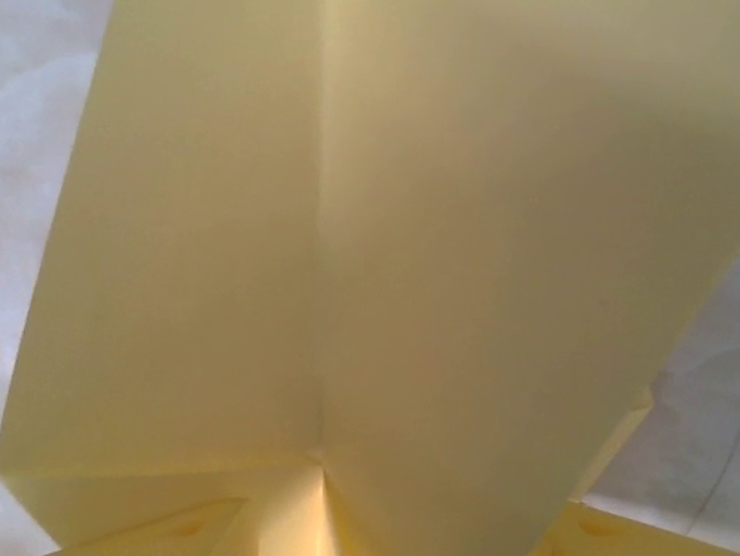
- How far is pixel (705, 312) from me, looking through this camera? Answer in a sentence.
- It's 3.5 inches away.
- Estimate depth: pixel (67, 137). Tell me briefly.
- 4.1 inches from the camera.
- Estimate the camera's range to pixel (320, 445). Answer in a sentence.
- I'd estimate 4.1 inches.
- What's the range from the camera to pixel (348, 327)? Tell me briefly.
- 3.9 inches from the camera.
- Which is the closer of the two, pixel (305, 357) or pixel (222, 518)? Answer in a sentence.
- It's pixel (222, 518).
- Depth to pixel (659, 522), please. Answer in a sentence.
- I'd estimate 3.8 inches.
- Pixel (320, 445) and pixel (305, 357): distance? Tell me briefly.
- Estimated: 0.7 inches.
